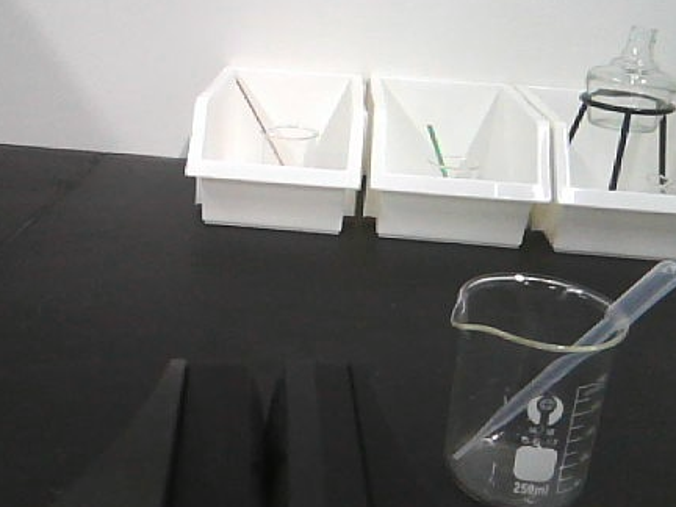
> Which is further into the scene, the spot at pixel [499, 327] or the spot at pixel [542, 30]? Use a full sentence.
Comparing the spot at pixel [542, 30] and the spot at pixel [499, 327], the more distant object is the spot at pixel [542, 30].
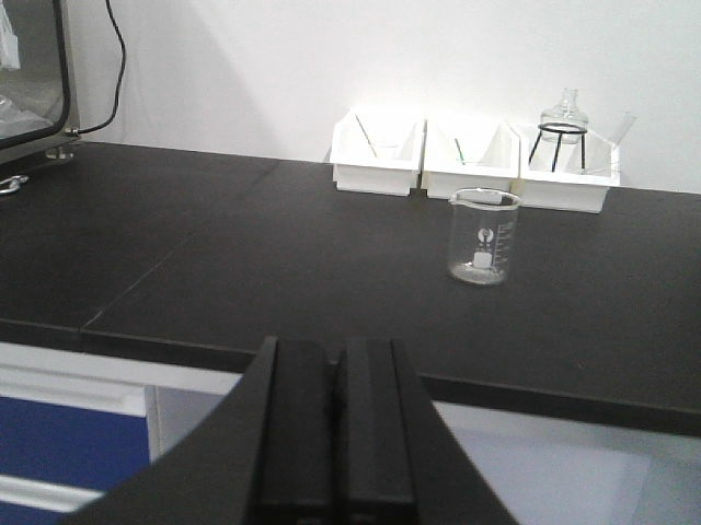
> Which is further into the scene, the spot at pixel [438, 53] or the spot at pixel [523, 432]? Use a full sentence.
Comparing the spot at pixel [523, 432] and the spot at pixel [438, 53], the more distant object is the spot at pixel [438, 53].
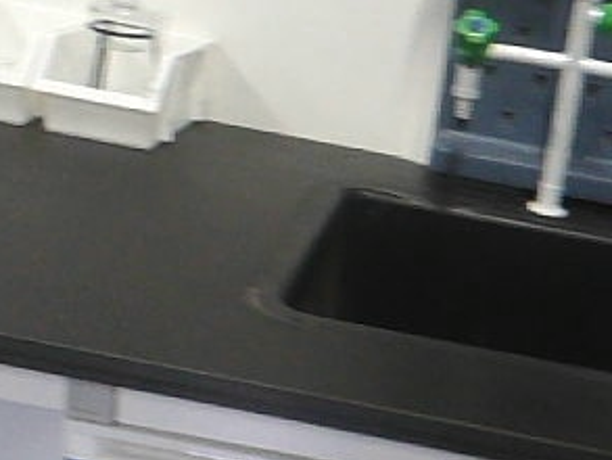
> Which is further into the scene, the spot at pixel [220, 251] or the spot at pixel [379, 285]? Use a full sentence.
Comparing the spot at pixel [379, 285] and the spot at pixel [220, 251], the more distant object is the spot at pixel [379, 285].
